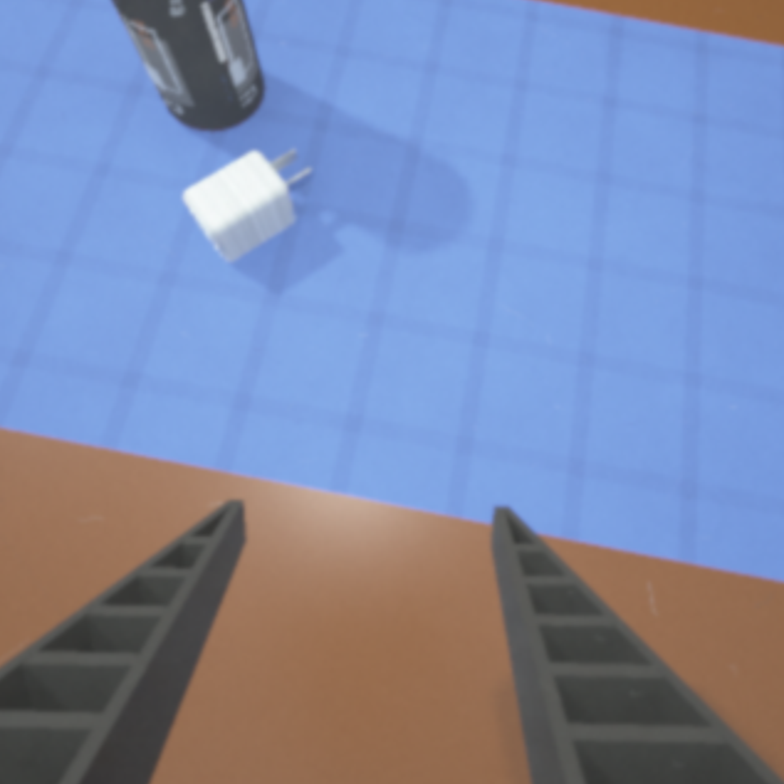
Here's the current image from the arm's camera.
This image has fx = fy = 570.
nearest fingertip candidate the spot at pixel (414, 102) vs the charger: The charger.
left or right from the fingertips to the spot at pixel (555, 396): Right.
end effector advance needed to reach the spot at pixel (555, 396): 0.12 metres.
